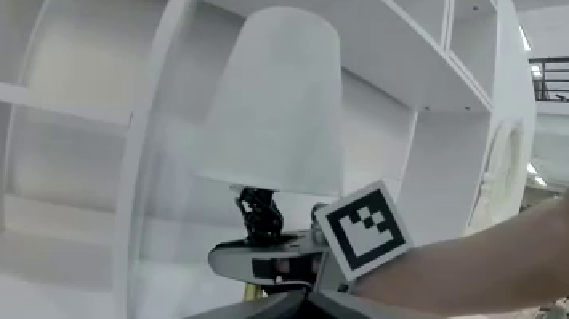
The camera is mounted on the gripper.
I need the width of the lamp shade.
114 millimetres

